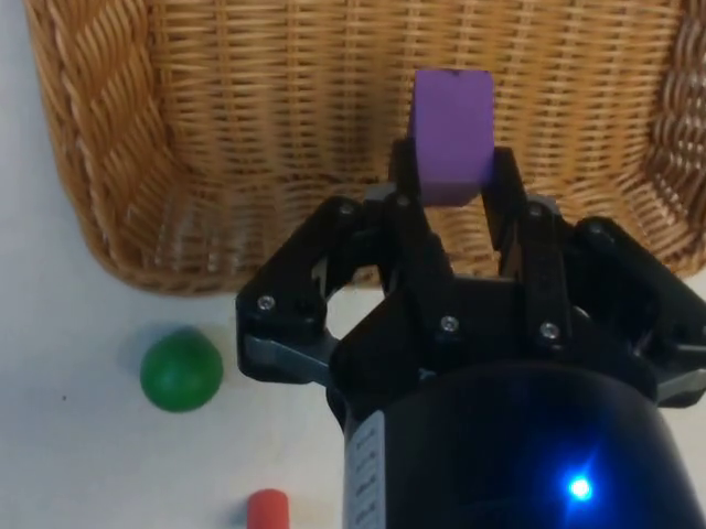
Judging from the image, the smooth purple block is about four centimetres long.
